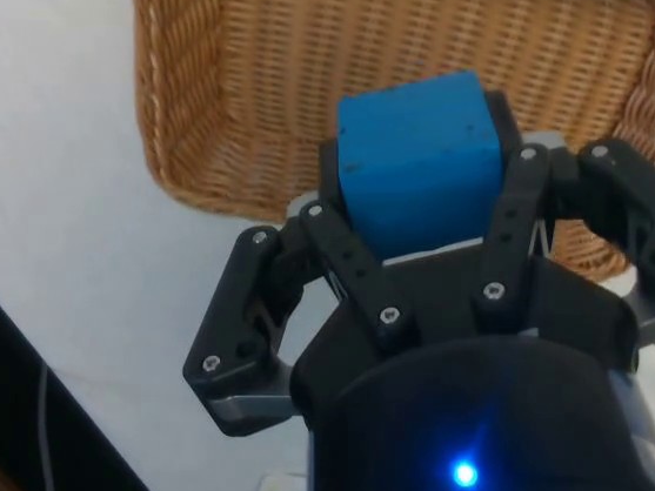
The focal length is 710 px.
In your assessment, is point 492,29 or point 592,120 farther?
point 592,120

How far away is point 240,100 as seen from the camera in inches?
17.11

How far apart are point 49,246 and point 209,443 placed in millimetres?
258

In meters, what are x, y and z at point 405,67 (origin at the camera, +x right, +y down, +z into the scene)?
(0.045, -0.102, 0.411)

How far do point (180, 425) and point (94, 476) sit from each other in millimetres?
500

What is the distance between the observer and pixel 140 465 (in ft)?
2.394

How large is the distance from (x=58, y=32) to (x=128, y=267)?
0.617ft

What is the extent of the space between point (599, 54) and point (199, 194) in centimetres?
24.2

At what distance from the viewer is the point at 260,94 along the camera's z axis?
0.431m

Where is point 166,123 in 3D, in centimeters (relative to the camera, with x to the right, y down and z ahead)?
(-9.0, -6.8, 40.0)

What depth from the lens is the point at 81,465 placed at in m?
1.077

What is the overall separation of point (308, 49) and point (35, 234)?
267 millimetres

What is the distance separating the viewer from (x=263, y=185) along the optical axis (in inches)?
17.33

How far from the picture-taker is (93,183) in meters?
0.506

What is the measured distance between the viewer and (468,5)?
386 millimetres

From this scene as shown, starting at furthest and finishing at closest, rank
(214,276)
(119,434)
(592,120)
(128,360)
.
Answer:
(119,434)
(128,360)
(214,276)
(592,120)

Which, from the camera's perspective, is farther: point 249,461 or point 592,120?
point 249,461

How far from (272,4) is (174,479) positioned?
52.4cm

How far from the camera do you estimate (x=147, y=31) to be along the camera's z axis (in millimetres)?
360

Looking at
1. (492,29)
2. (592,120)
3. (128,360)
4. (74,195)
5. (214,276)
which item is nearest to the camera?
(492,29)

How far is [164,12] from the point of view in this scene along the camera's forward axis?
360 millimetres

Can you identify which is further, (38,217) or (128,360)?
(128,360)

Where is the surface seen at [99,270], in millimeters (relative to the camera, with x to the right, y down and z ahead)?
(-177, 20, 559)
